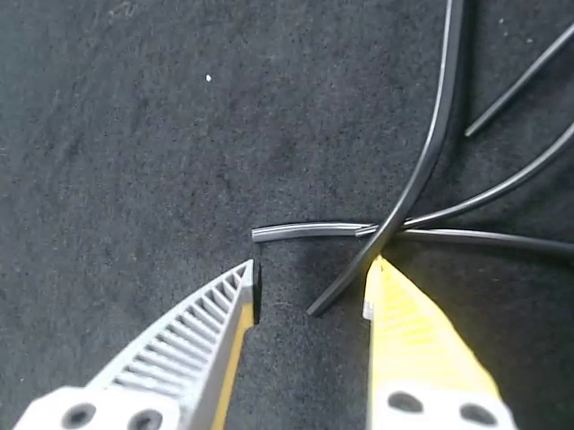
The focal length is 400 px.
depth reading for point (146, 104) ... 16.3 centimeters
depth reading for point (482, 113) ... 11.9 centimeters
depth reading for point (525, 395) ... 11.5 centimeters
depth reading for point (343, 362) ... 13.5 centimeters
depth reading for point (473, 16) ... 12.0 centimeters
depth reading for point (219, 268) ... 15.2 centimeters
distance from camera to point (107, 288) ... 17.1 centimeters
spatial distance point (146, 104) to point (219, 268) ... 7.2 centimeters
